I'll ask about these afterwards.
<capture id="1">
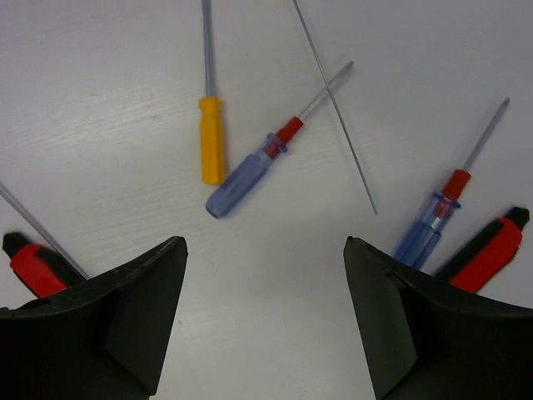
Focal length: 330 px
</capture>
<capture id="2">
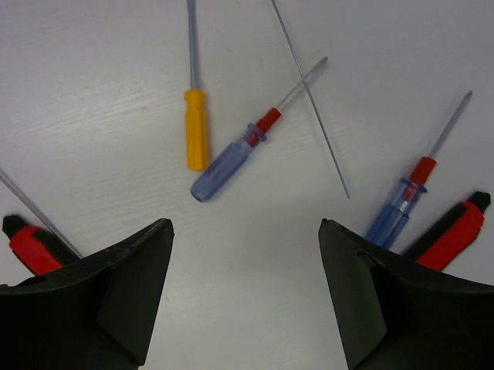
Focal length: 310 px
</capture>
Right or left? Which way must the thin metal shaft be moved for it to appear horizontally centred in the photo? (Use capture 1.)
left
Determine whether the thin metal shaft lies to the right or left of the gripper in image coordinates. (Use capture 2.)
right
